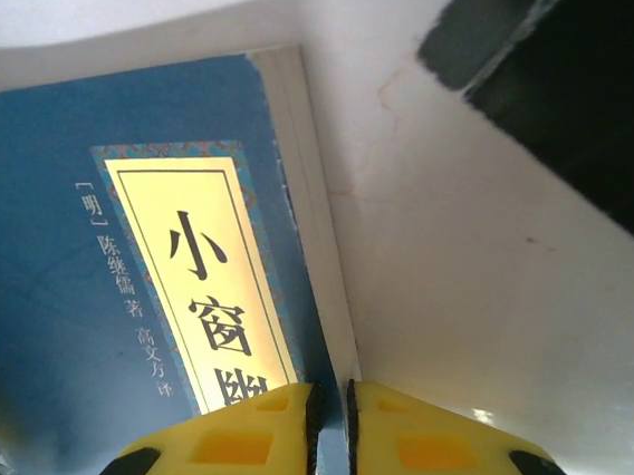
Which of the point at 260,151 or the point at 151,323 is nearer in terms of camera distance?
the point at 260,151

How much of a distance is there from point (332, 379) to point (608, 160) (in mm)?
57

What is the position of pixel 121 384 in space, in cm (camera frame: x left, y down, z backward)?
(5.0, 3.8, -11.2)

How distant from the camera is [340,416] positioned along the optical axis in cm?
8.6

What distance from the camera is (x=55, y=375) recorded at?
0.397 ft

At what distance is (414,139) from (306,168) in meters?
0.017

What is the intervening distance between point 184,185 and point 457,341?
0.054m

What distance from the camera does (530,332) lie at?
0.069 m

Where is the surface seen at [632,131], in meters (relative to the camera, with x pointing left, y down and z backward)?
(-0.037, -0.013, -0.051)

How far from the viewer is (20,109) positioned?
82 millimetres

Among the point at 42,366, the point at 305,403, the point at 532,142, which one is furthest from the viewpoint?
the point at 42,366

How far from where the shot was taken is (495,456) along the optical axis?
0.061 meters

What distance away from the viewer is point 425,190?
0.065 metres

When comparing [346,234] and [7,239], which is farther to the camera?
[7,239]

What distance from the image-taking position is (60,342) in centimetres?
11.3

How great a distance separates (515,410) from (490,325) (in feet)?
0.064

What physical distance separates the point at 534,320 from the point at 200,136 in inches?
2.34

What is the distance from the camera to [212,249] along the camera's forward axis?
78 millimetres

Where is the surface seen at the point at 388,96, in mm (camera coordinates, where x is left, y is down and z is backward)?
(-10, -20, -61)

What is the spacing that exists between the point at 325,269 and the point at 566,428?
5.1 cm

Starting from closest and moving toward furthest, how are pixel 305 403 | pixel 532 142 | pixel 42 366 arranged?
pixel 532 142
pixel 305 403
pixel 42 366

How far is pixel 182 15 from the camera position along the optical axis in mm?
70

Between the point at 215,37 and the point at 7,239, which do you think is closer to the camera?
the point at 215,37
